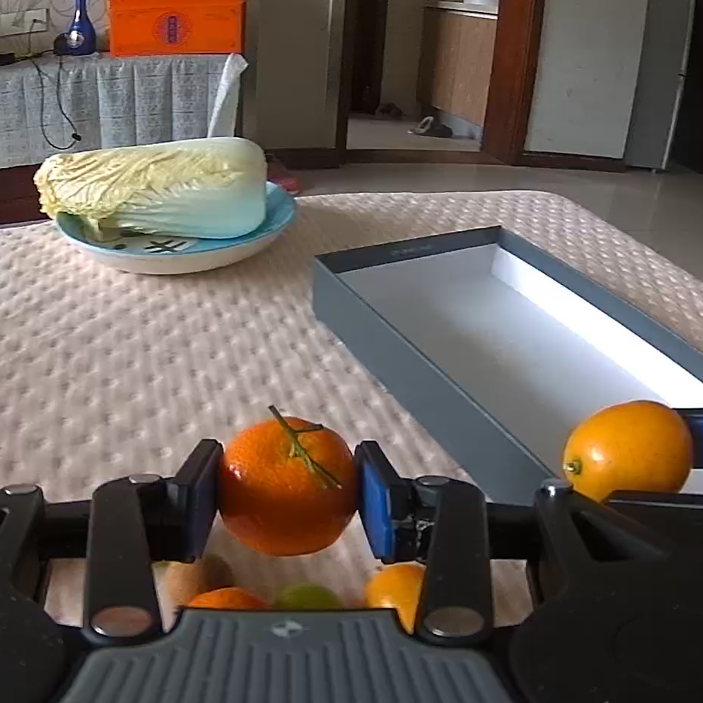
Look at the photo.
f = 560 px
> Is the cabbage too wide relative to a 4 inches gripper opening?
Nope.
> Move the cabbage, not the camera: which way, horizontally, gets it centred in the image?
Right.
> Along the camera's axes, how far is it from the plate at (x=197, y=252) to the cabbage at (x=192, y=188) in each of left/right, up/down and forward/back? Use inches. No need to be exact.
Left: 0 inches; up: 2 inches; forward: 1 inch.
